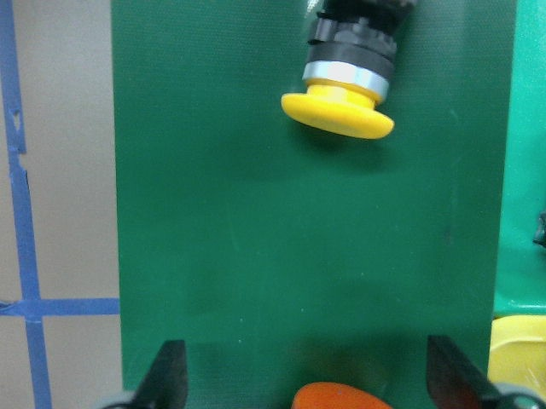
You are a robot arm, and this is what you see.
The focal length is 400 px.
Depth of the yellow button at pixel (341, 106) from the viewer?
Estimated at 13.2 centimetres.
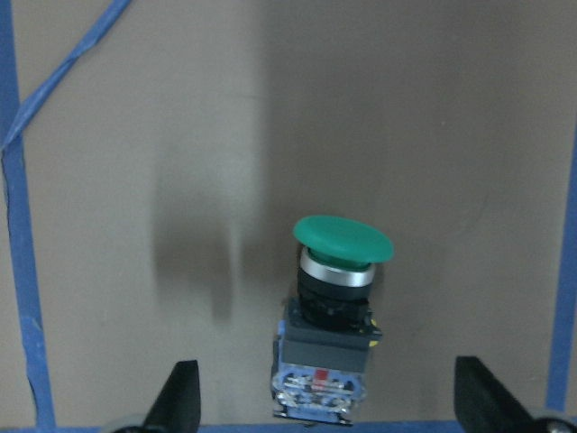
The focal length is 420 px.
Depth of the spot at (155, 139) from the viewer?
Estimated at 16.1 centimetres.
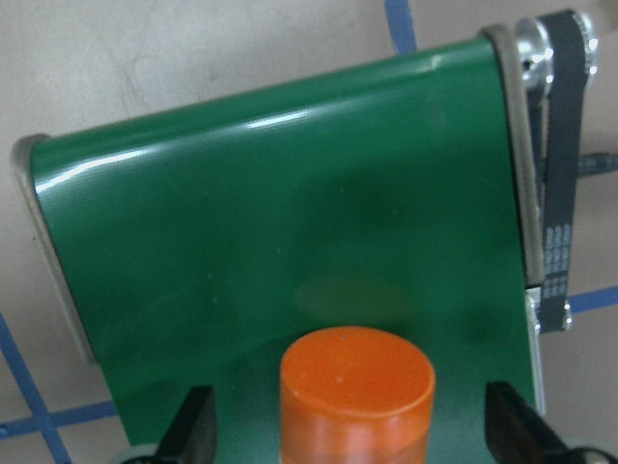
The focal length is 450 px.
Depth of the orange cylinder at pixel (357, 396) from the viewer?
Estimated at 12.9 centimetres.
